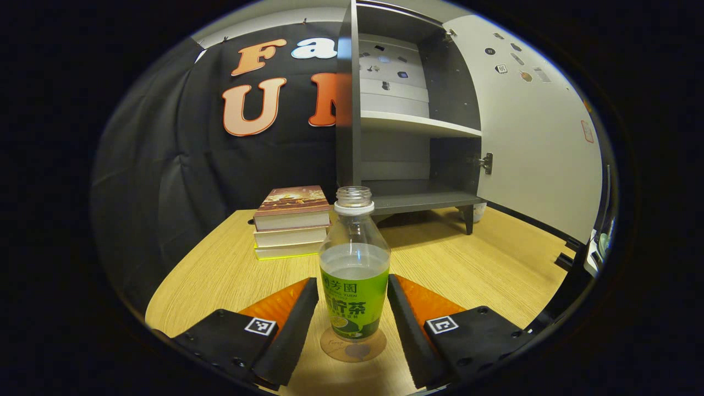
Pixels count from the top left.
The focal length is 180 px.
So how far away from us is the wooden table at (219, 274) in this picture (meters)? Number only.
0.276
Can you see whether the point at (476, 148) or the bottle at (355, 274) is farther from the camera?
point at (476, 148)
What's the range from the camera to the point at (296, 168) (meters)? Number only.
0.722
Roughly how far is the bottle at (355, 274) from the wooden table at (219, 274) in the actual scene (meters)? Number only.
0.362
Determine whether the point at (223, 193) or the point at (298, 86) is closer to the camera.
point at (298, 86)
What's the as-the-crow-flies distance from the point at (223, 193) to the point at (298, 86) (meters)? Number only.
0.679
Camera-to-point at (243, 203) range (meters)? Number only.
0.742
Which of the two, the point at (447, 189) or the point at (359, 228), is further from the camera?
point at (447, 189)
